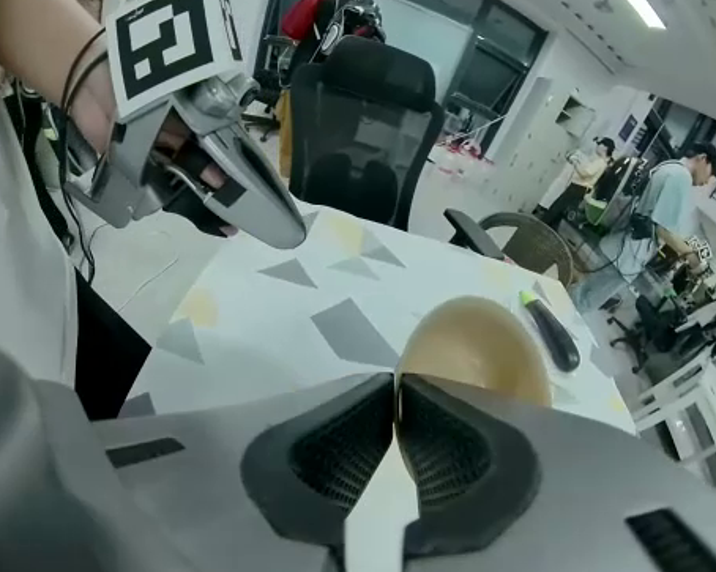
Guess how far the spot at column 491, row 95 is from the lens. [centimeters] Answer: About 239.7 centimeters.
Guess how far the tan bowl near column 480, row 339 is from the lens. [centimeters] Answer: About 14.3 centimeters.
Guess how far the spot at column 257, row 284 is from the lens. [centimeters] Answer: About 29.3 centimeters.
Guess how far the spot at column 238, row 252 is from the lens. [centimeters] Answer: About 31.5 centimeters.
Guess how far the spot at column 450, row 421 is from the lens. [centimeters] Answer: About 7.4 centimeters.
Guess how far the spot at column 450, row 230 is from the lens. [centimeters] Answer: About 200.3 centimeters.
